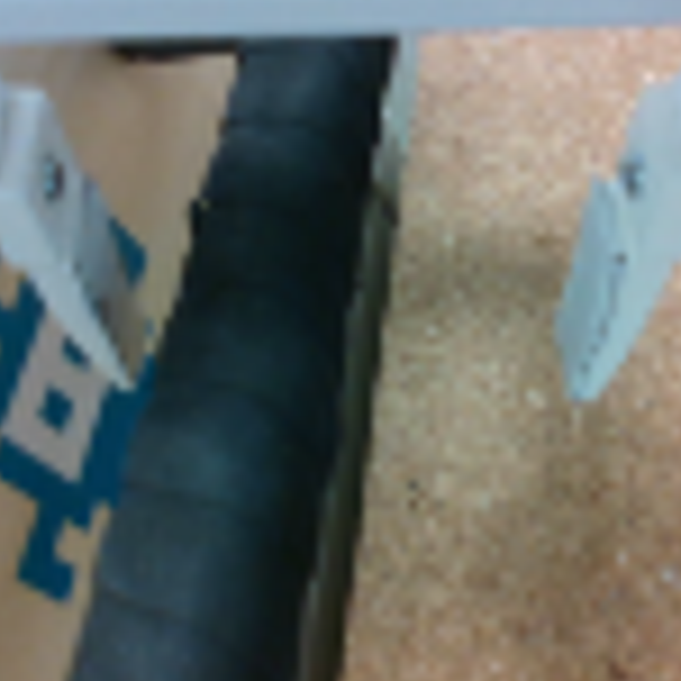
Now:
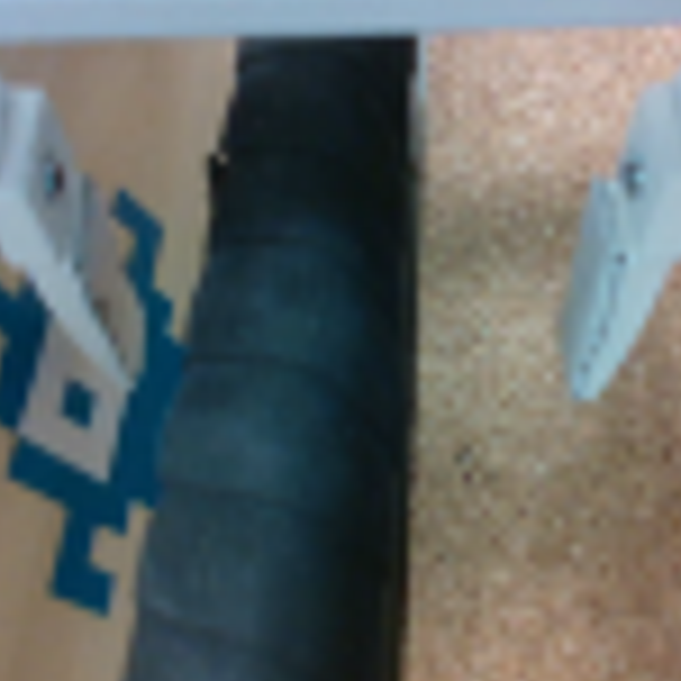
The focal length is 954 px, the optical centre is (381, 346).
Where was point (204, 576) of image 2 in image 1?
[151, 564]
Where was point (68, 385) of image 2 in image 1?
[48, 393]
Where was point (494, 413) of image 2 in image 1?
[446, 446]
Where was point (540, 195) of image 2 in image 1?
[505, 246]
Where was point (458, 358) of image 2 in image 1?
[417, 393]
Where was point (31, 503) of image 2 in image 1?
[5, 494]
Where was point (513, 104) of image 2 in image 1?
[488, 159]
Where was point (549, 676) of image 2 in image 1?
out of view
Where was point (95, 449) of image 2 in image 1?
[68, 452]
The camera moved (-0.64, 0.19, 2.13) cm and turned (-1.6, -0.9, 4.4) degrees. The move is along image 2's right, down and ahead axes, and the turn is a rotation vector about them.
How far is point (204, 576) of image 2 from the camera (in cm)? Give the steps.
Match in image 1: (151, 564)
Lens distortion: small
With the camera's turn undone = (151, 564) rotated by (1.6, 0.9, -4.4) degrees = (184, 552)
Parallax in y = 552 − 576 = -24 px
Pixels from centre = 552 − 346 = 206 px
Depth = (focal length × move down − pixels from centre × move ahead) / parallax = (954 × 0.19 − 206 × 2.13) / (-24) = (181.26 − 438.78) / (-24) = -257.52 / (-24) = 10.7 cm
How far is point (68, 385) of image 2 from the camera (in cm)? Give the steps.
Match in image 1: (48, 393)
Lens distortion: small
With the camera's turn undone = (48, 393) rotated by (1.6, 0.9, -4.4) degrees = (69, 391)
Parallax in y = 391 − 385 = 6 px, too small to triangulate
Depth by eye ≈ 18.7 cm
